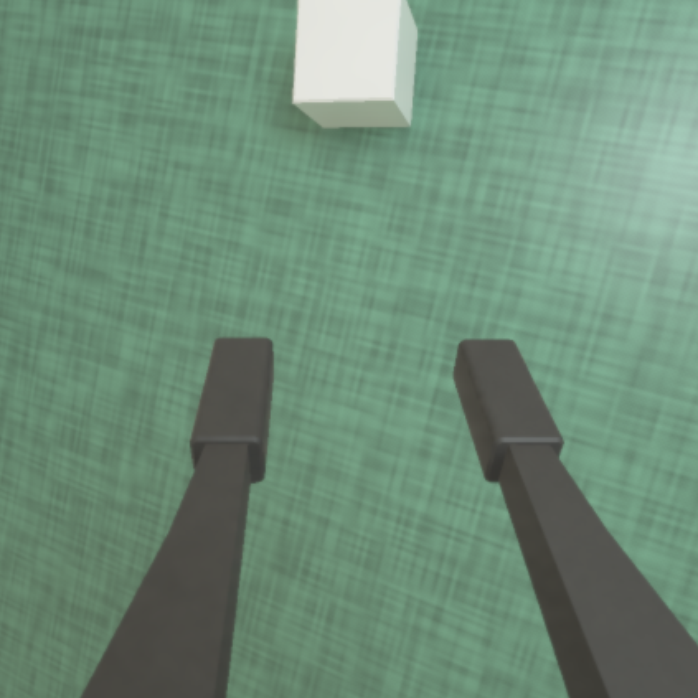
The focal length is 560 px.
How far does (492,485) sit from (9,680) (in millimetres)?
456

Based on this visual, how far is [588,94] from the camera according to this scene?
1.058 feet

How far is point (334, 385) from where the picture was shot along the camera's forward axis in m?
0.386

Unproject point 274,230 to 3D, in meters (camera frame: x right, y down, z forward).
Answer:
(-0.052, -0.083, 0.384)

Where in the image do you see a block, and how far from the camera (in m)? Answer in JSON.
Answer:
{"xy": [355, 58], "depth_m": 0.297}

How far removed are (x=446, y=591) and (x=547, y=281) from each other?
211 millimetres

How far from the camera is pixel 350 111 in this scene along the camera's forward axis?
0.322 m

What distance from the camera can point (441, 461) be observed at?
373 millimetres

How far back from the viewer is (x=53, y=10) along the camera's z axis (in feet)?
1.345

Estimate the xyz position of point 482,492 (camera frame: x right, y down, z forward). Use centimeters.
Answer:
(8.5, 9.1, 36.9)

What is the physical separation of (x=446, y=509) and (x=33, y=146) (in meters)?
0.414

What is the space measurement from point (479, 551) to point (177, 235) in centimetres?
30.0

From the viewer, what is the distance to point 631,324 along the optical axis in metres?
0.333

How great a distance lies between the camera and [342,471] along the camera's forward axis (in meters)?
0.393

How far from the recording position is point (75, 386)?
44.5cm
